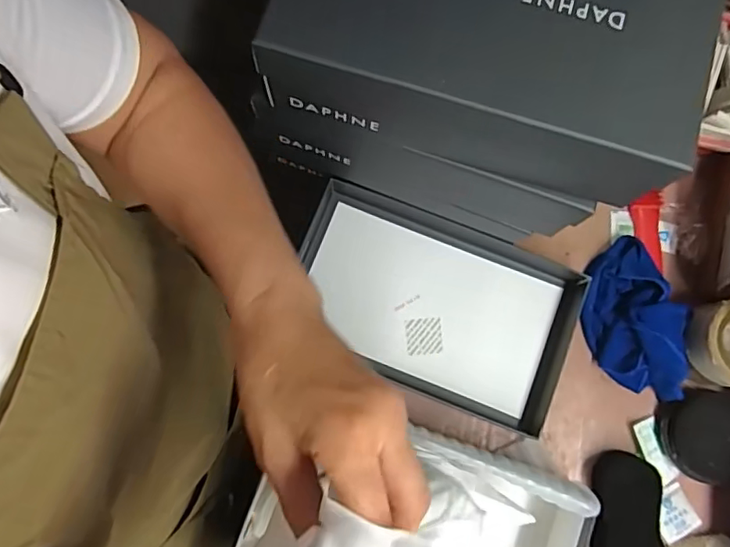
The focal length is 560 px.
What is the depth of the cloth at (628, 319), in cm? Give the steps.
Endpoints: (587, 265), (682, 397)
True size ≈ 17.6 cm
Size in the image = sqrt((682 - 587)^2 + (397 - 265)^2) = 163 px
Depth = focal length * true size / size in the image = 560 * 17.6 / 163 = 60.5 cm
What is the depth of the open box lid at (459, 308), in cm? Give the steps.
Endpoints: (300, 250), (567, 355)
True size ≈ 31.9 cm
Size in the image = sqrt((567 - 300)^2 + (355 - 250)^2) = 287 px
Depth = focal length * true size / size in the image = 560 * 31.9 / 287 = 62.2 cm
